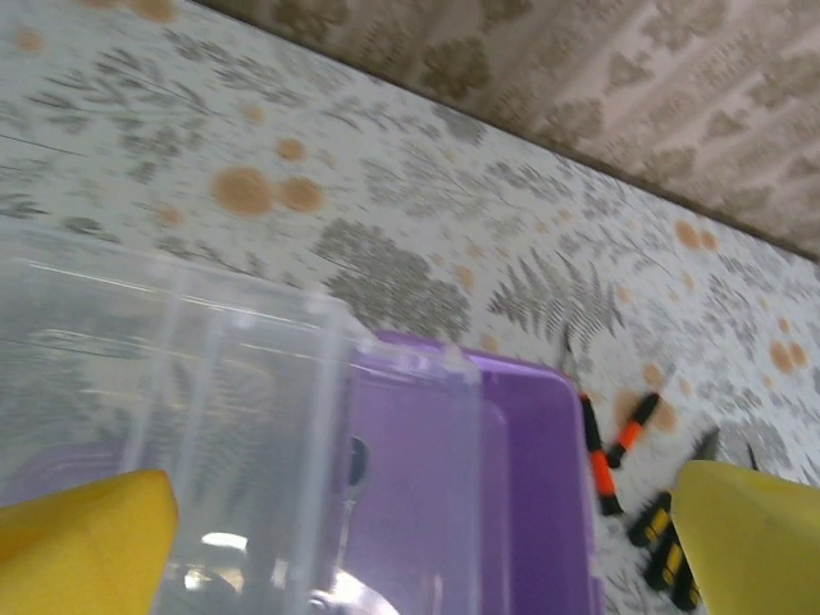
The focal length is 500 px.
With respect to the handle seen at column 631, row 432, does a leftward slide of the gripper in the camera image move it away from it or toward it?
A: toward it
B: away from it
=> B: away from it
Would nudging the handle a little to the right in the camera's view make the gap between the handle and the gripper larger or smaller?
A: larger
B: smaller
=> A: larger
